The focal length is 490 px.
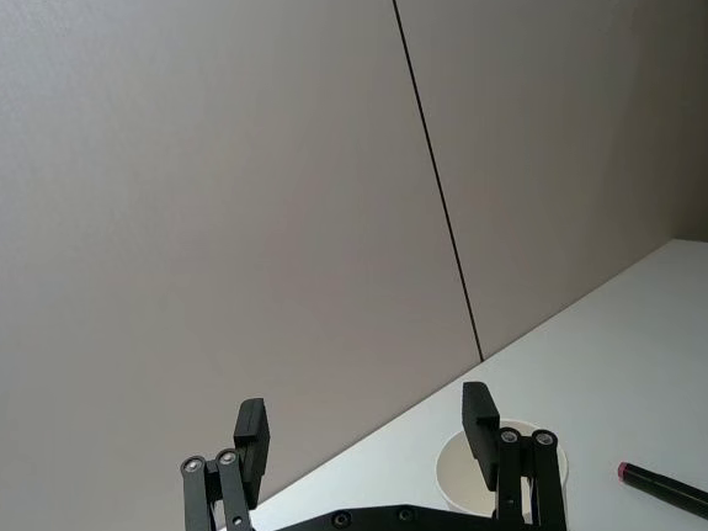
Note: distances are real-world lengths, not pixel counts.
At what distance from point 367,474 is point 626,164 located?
1.899 feet

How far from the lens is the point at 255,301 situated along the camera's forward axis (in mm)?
480

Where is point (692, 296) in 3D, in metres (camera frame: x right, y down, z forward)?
(0.455, 0.041, 0.658)

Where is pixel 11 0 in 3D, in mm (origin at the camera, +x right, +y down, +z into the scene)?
(-257, -199, 349)

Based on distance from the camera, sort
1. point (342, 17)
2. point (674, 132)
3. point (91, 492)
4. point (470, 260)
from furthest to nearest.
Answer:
1. point (674, 132)
2. point (470, 260)
3. point (342, 17)
4. point (91, 492)

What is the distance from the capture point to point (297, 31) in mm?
460

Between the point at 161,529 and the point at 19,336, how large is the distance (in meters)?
0.23

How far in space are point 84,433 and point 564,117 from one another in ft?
2.17

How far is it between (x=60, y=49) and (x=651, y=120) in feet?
2.55

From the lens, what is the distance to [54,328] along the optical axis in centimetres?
39.7

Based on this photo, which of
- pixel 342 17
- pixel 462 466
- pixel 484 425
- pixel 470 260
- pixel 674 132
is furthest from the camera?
pixel 674 132

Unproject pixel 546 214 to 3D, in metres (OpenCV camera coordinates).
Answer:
(0.261, -0.069, 0.661)

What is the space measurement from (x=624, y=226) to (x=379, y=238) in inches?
17.35

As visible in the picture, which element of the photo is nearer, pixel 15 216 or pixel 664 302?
pixel 15 216

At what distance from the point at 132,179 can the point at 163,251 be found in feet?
0.22

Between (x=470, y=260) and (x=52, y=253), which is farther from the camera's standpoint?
(x=470, y=260)

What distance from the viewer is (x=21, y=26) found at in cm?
35.4

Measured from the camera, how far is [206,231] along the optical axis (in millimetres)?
447

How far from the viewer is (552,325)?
67.8 centimetres

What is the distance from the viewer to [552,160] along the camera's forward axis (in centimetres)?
65.0

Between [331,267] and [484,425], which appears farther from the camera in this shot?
[331,267]

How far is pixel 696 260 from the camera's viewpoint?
0.74 metres

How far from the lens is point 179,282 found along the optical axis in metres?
0.44
